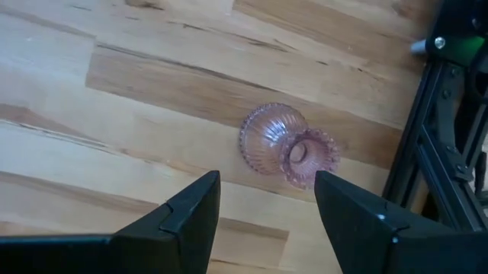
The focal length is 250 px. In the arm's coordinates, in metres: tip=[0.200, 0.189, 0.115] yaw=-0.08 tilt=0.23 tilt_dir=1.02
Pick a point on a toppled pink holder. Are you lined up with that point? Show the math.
Toppled pink holder: at (288, 147)
Spot straight below the gripper: (245, 136)
Error right in the image ≈ 0.023 m
Error up in the image ≈ 0.003 m
Image right, in the arm's axes = (cos(yaw), sin(yaw)) = (cos(-0.08), sin(-0.08)) = (0.997, -0.080)
Image up, in the arm's axes = (-sin(yaw), cos(yaw)) = (0.080, 0.997)
Move = error right · image right + error up · image up = 0.023 · (0.997, -0.080) + 0.003 · (0.080, 0.997) = (0.023, 0.001) m
Goal = tip + move = (0.200, 0.189) + (0.023, 0.001) = (0.223, 0.190) m
Length of the move = √(0.023² + 0.001²) = 0.023 m
Lined up (within 0.02 m)? 0.023 ≥ 0.02, so no
